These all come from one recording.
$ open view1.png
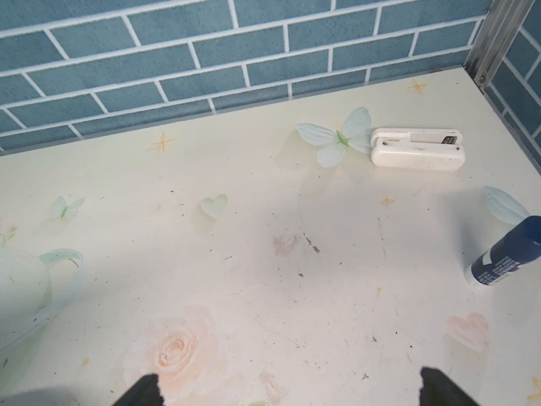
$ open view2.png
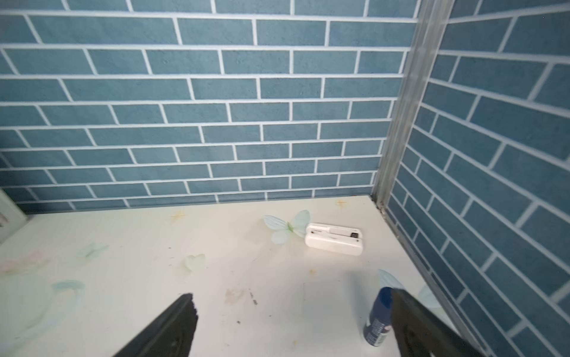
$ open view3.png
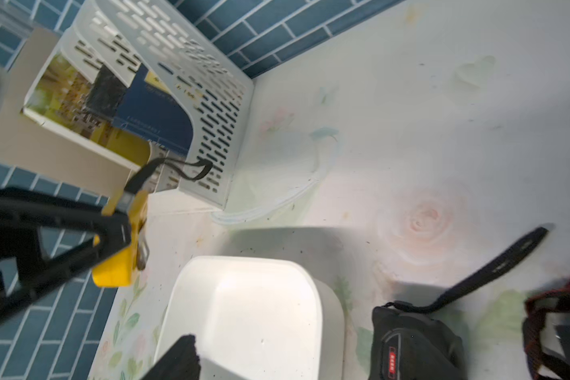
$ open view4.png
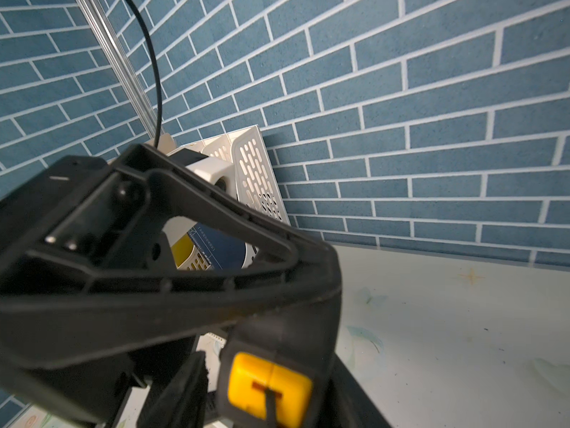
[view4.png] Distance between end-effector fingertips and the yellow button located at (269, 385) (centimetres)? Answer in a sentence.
The yellow button located at (269, 385) is 2.2 centimeters away.
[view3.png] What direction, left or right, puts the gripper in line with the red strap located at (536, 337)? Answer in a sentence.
I'd say right.
